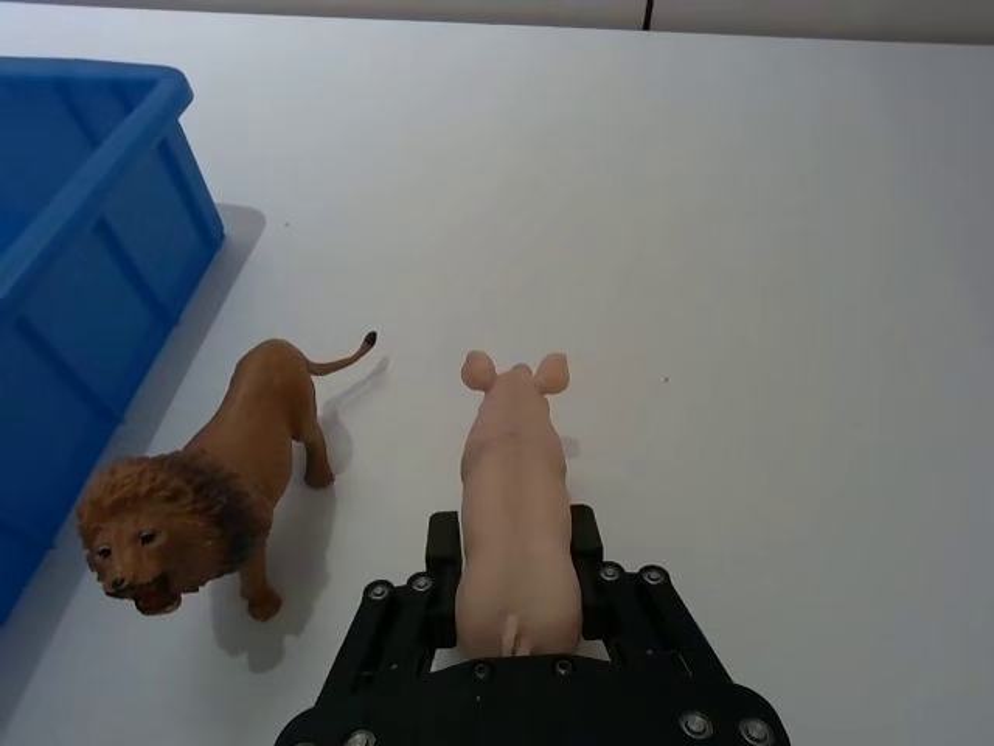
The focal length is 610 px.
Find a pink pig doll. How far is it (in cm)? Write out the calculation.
Position in the image: (511, 468)
Endpoints: (462, 504), (570, 504)
Apparent span = 570 - 462 = 108 px
Physical span ≈ 2.8 cm
Depth = focal length · physical span / apparent span = 610 · 2.8 / 108 = 15.8 cm
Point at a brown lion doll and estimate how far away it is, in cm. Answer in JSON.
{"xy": [219, 484], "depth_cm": 13.9}
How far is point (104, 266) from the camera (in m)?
0.201
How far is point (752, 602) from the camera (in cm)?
17.8
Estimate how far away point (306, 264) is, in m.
0.269
